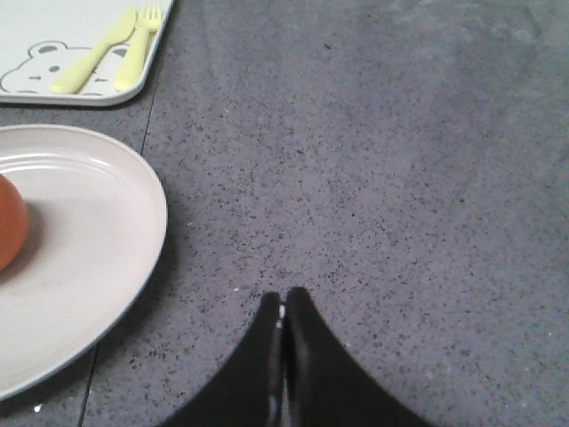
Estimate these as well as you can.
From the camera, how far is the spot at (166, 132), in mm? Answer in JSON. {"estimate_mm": 358}
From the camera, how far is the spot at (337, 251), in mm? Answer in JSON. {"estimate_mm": 286}
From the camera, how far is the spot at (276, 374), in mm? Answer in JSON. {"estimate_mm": 76}
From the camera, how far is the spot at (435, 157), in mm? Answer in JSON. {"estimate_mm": 355}
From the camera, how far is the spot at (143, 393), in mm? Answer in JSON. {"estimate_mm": 221}
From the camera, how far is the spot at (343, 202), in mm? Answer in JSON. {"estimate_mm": 315}
